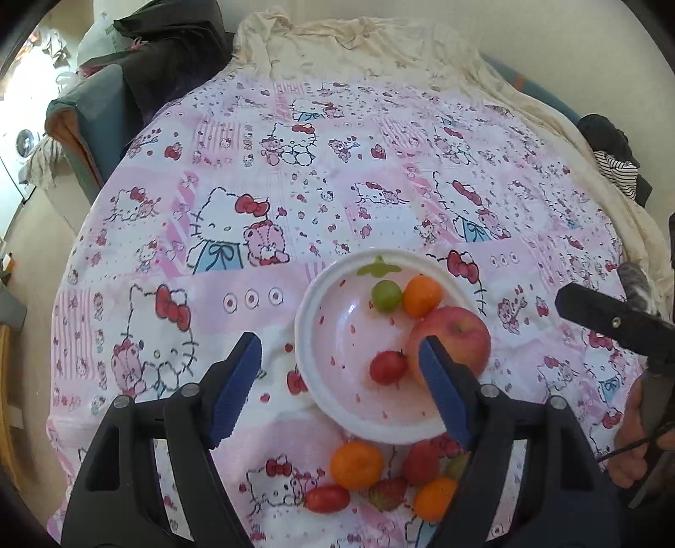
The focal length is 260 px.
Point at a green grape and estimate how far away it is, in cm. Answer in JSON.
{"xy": [386, 295], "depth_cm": 25.3}
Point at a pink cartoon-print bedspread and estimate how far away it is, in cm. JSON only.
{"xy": [211, 295], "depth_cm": 22.2}
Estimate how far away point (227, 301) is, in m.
0.23
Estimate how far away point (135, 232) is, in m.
0.22
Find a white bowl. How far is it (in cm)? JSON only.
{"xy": [306, 337], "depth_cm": 22.0}
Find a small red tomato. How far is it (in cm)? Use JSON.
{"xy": [387, 367], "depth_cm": 21.3}
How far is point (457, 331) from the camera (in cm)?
19.2
